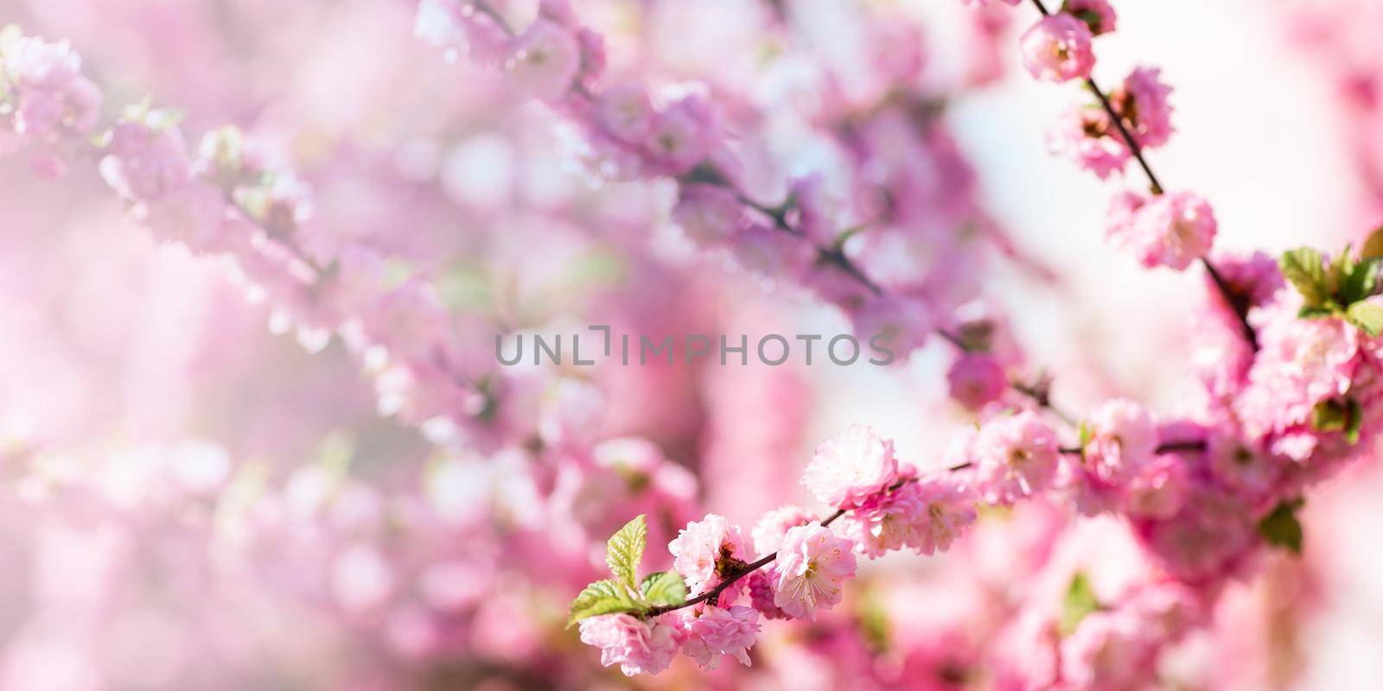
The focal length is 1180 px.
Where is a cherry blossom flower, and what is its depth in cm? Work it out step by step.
Pixel: (1162, 228)
Endpoints: (1110, 221), (1214, 234)
Span in pixels = √((1214 − 1110)² + (234 − 221)²) = 105 px
Actual span ≈ 3.3 cm
Distance = focal length × actual span / span in pixels = 1180 × 3.3 / 105 = 37.1 cm
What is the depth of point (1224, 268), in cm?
39.7
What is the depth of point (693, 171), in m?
0.405
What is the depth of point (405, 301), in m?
0.453
